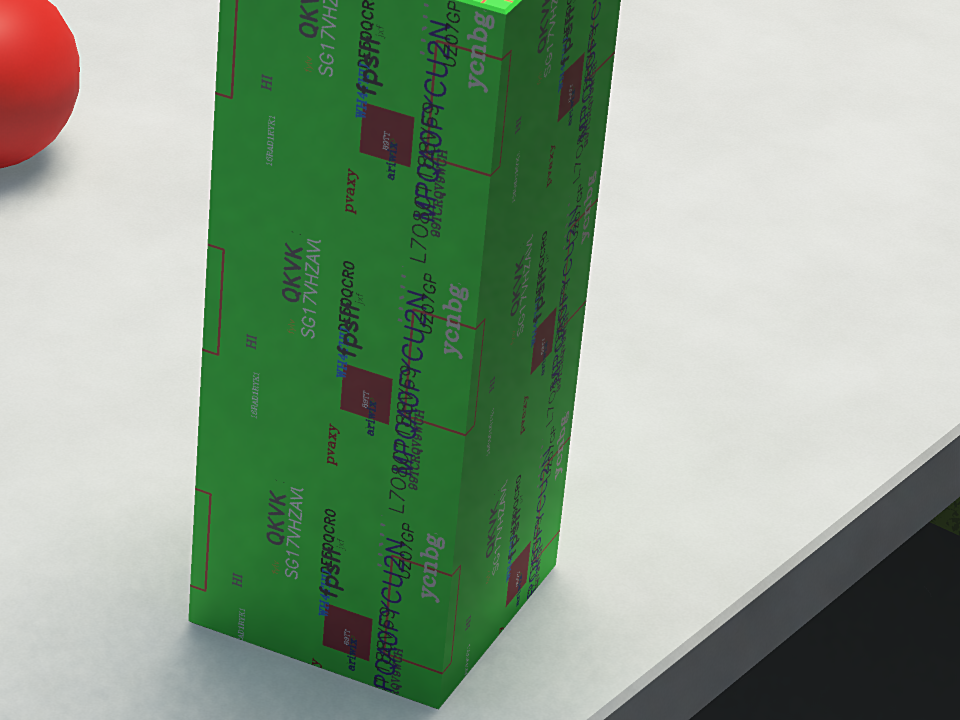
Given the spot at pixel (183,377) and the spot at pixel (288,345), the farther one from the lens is the spot at pixel (183,377).
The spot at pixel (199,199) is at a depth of 116.6 centimetres.
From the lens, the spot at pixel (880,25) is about 131.1 centimetres away.
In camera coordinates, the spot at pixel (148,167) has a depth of 118.1 centimetres.
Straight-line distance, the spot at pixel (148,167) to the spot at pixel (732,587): 27.3 centimetres.
